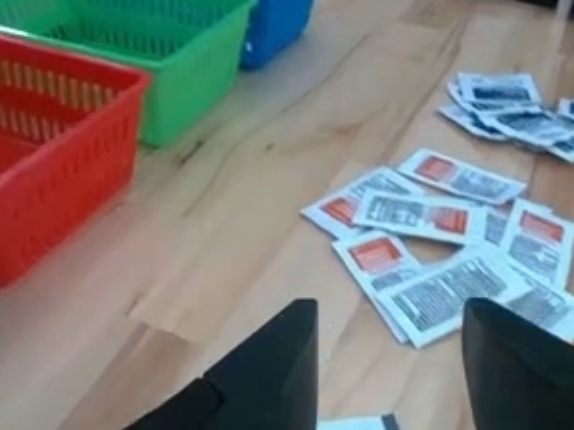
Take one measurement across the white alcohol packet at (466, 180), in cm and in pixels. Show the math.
Physical size ≈ 6.2 cm
Edges: (407, 159), (514, 197)
Apparent size = sqrt((514 - 407)^2 + (197 - 159)^2) = 114 px
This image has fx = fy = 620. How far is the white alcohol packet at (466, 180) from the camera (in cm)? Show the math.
Distance = focal length * physical size / apparent size = 620 * 6.2 / 114 = 33.7 cm
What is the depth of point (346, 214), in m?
0.307
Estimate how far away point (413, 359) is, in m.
0.242
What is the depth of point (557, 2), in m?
0.559
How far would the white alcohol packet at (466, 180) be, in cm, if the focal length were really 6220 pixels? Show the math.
Distance = focal length * physical size / apparent size = 6220 * 6.2 / 114 = 338.3 cm
